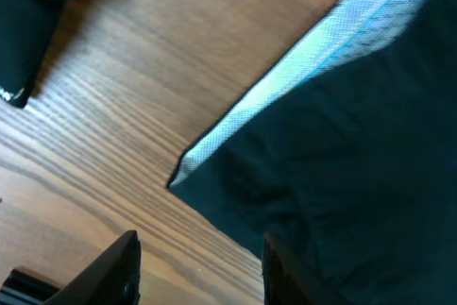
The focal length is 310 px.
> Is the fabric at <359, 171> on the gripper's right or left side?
Right
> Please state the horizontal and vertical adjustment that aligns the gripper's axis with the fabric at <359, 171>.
123 millimetres to the right; 56 millimetres down
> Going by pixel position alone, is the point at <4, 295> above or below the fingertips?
Below
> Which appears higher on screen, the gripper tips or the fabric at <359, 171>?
The fabric at <359, 171>
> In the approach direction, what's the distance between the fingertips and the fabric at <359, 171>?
~133 millimetres
